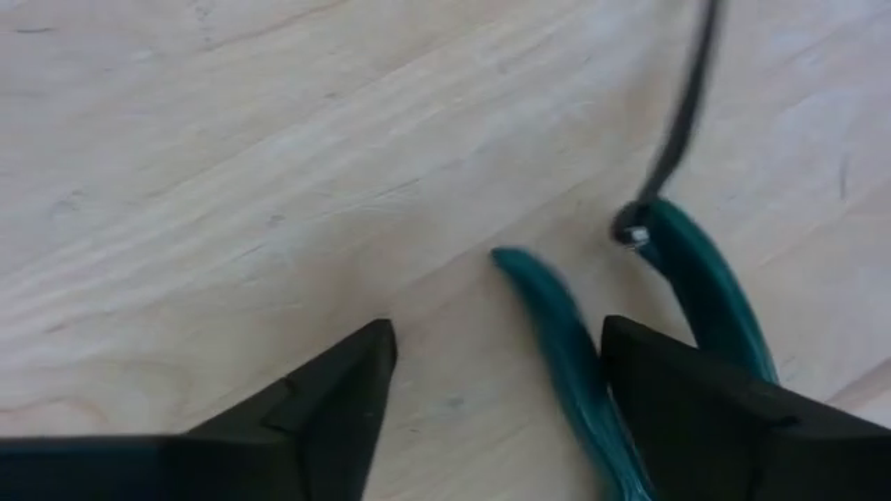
Does the teal-handled pruning shears at (x=585, y=363) appear on the left or right relative to the tool tip? Answer: From what I can see, right.
